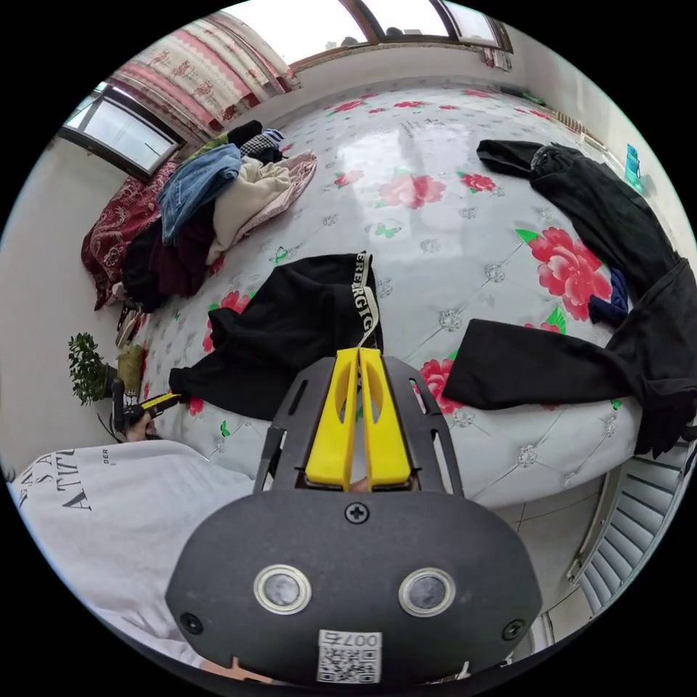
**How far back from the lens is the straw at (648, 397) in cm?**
not in frame

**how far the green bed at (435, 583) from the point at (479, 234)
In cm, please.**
green bed not visible

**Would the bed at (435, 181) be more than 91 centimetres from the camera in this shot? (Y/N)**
N

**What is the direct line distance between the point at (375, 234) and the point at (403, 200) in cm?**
13.1 centimetres

